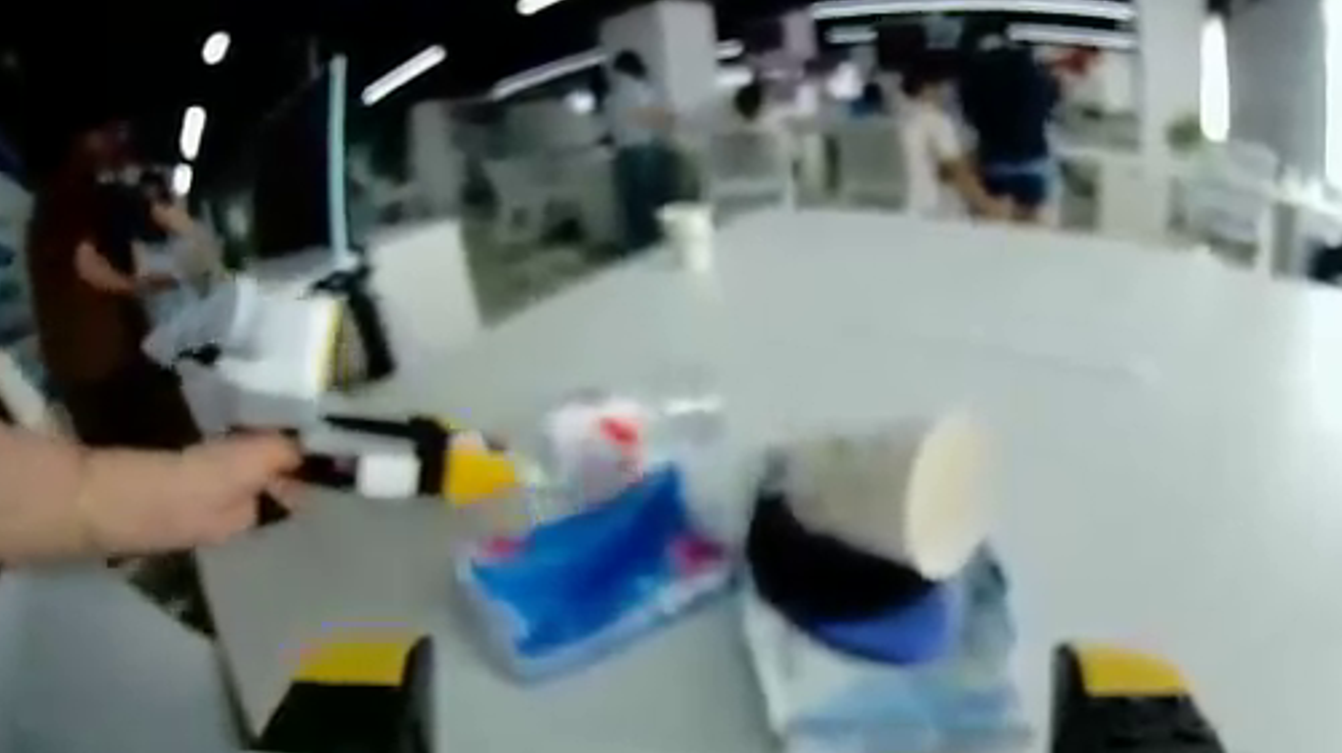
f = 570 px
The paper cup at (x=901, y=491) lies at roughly 21 cm from the camera.
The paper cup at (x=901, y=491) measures 6 cm across.
